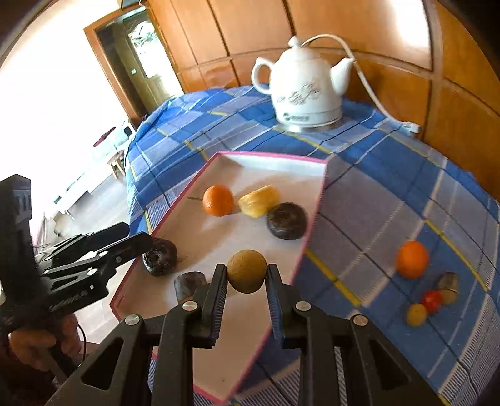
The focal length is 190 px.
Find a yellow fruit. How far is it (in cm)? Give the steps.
Pixel: (259, 200)
Endpoints: (241, 211), (279, 193)
Apparent size = sqrt((279 - 241)^2 + (211 - 193)^2) = 42 px
Physical size: about 5.1 cm
Distance from the camera = focal length * physical size / apparent size = 190 * 5.1 / 42 = 23.1 cm
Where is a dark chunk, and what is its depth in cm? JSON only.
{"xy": [189, 283], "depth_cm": 17.3}
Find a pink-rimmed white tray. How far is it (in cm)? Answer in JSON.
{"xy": [200, 178], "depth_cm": 29.9}
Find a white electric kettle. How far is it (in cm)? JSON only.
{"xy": [307, 87], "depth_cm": 27.2}
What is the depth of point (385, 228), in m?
0.189
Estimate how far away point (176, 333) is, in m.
0.061
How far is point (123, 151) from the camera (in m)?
1.683
